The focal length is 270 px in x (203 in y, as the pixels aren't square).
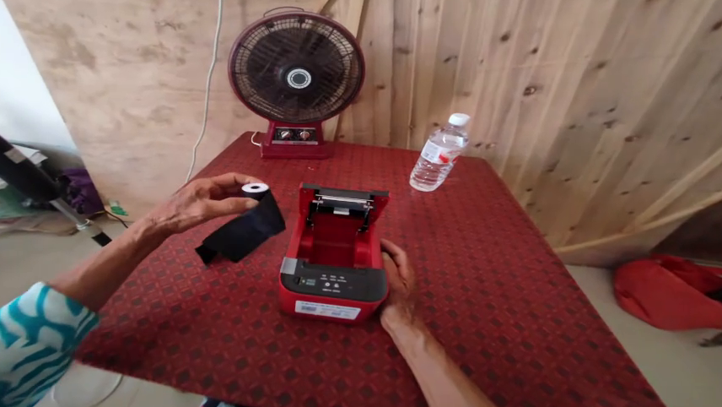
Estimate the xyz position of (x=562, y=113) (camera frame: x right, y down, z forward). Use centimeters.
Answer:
(61.1, -37.8, 93.3)

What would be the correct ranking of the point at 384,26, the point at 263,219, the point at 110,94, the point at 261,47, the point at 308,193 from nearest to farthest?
the point at 263,219 < the point at 308,193 < the point at 261,47 < the point at 384,26 < the point at 110,94

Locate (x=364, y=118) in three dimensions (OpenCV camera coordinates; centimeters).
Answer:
(0.8, -36.4, 85.6)

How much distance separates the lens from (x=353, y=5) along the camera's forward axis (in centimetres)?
60.9

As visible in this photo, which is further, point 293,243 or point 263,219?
point 293,243

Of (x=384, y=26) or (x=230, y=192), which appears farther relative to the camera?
(x=384, y=26)

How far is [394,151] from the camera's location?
2.606 feet

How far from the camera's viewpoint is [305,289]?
1.000ft

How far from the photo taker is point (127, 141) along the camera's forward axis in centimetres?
88.8

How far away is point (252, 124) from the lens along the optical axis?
852mm

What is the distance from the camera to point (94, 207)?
1126mm

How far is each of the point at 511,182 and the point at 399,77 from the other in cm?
66.5

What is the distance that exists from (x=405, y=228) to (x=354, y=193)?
0.714 ft

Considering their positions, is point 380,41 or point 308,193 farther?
point 380,41

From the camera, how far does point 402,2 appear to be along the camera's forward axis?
0.628m

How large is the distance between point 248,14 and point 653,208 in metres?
1.752

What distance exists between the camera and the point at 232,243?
301mm

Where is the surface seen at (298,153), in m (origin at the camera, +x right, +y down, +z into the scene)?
(-0.168, -0.174, 0.684)

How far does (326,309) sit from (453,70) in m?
0.852

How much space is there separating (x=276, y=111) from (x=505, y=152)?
2.640ft

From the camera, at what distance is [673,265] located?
1.508 metres

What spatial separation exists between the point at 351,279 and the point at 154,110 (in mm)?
1040

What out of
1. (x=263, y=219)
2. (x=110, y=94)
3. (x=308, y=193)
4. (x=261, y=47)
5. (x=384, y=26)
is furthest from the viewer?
(x=110, y=94)
